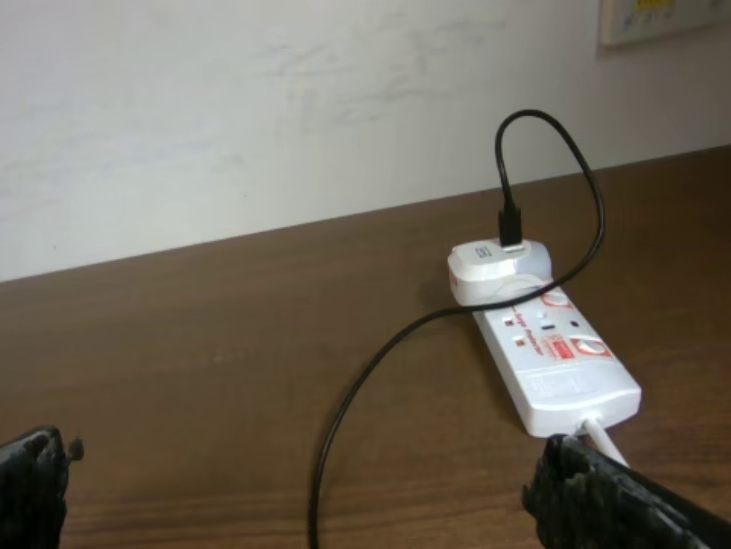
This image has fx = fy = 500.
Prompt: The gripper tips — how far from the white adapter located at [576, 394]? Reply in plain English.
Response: Straight-line range from the fingertips to the white adapter located at [576, 394]: 24.4 centimetres.

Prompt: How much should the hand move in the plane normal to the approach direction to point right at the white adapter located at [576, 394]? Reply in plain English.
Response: To center the white adapter located at [576, 394] on the tool axis, the gripper moves 15.3 centimetres right and 10.8 centimetres down.

